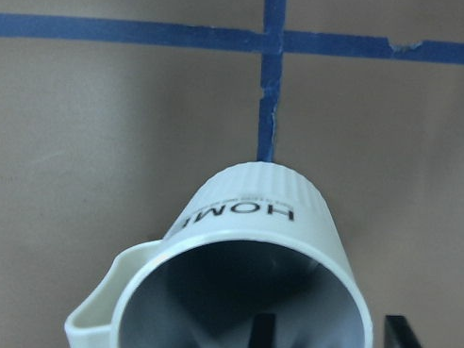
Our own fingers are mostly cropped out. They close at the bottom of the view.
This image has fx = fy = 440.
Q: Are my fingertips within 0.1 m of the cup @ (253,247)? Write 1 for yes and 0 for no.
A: 1
